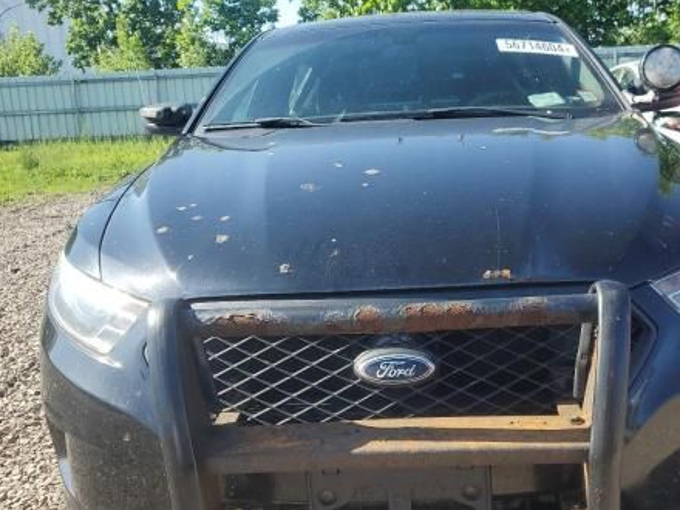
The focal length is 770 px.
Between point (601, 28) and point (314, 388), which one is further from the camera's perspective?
point (601, 28)

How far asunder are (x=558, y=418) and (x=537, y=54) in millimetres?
1915

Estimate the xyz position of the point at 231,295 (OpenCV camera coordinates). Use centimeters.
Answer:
(-22, 8, 156)

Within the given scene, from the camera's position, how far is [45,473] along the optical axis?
277 centimetres

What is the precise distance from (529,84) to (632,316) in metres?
1.55

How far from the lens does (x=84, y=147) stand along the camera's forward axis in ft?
55.7

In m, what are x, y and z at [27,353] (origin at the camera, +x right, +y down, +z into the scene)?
(-1.61, 0.51, 4.10)

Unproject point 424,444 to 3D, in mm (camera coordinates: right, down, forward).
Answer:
(156, 351, 1408)

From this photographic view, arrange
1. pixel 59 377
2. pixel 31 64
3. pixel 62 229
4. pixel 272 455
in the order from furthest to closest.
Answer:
pixel 31 64 → pixel 62 229 → pixel 59 377 → pixel 272 455

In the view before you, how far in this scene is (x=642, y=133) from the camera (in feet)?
7.55

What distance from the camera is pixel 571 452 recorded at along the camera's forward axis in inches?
53.5

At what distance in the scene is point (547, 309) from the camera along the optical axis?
1389mm

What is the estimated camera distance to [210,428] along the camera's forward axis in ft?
4.83

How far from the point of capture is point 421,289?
150cm

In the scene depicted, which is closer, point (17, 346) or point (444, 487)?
point (444, 487)

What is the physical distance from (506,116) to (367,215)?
99 centimetres

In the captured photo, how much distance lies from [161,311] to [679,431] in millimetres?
1033

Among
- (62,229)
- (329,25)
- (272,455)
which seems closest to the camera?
(272,455)

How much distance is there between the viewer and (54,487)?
2661 millimetres

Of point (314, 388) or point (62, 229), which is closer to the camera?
point (314, 388)

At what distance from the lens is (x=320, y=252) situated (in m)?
1.62

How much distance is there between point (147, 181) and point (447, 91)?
3.82ft

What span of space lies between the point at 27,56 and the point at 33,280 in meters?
30.4
